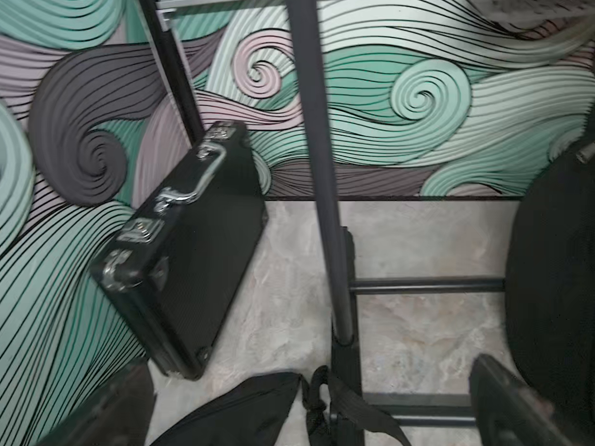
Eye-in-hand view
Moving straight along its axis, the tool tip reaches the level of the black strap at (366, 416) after 0.143 m.
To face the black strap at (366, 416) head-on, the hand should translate 0.060 m to the right and 0.280 m down.
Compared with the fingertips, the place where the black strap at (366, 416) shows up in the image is lower.
